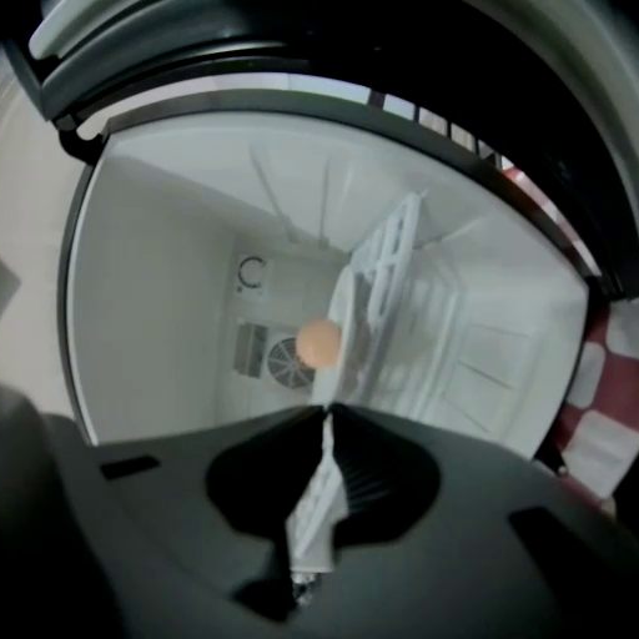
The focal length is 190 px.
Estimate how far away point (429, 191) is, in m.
0.080
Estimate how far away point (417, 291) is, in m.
0.276
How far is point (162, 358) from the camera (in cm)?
15.6
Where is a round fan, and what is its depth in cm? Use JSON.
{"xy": [286, 362], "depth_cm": 26.9}
